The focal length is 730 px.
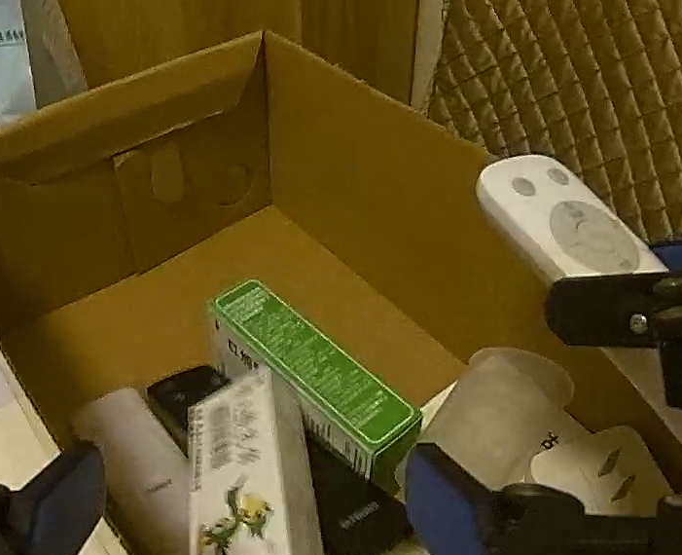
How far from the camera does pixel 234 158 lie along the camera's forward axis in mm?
435

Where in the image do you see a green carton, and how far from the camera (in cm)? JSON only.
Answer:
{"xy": [313, 367], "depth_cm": 31.6}

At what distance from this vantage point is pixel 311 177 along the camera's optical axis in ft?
1.415

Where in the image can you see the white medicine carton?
(250, 515)

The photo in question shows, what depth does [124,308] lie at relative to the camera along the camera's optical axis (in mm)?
412

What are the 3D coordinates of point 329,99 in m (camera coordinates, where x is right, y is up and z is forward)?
(-0.005, 0.095, 0.381)

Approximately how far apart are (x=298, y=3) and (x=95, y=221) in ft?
1.484

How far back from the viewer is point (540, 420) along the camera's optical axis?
0.980ft

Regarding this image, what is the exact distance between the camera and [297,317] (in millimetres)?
337

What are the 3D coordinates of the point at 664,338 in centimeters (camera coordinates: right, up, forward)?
(6.6, -1.2, 13.8)

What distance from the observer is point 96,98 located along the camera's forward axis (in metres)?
0.345

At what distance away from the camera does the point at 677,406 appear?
0.444 ft

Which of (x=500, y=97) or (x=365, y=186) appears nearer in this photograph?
(x=365, y=186)

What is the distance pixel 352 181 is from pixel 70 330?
182 millimetres

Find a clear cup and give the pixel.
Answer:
[508,407]

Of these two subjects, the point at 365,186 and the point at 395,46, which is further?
the point at 395,46

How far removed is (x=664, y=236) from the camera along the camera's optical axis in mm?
659

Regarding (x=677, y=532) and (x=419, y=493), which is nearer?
(x=677, y=532)

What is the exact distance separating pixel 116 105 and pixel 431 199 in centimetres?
16.7

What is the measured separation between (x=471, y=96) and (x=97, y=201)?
52.1cm

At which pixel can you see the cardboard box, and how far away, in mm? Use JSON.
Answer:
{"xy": [42, 202], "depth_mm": 357}
